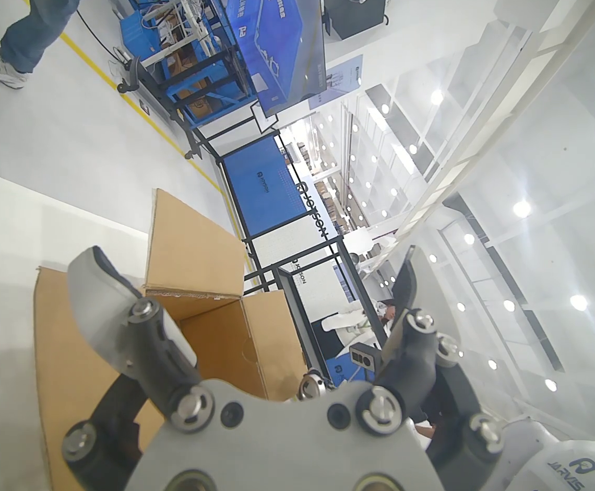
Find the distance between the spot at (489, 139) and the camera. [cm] 445.3
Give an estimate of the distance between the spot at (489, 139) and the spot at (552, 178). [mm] 1196
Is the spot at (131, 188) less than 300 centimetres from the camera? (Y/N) Y
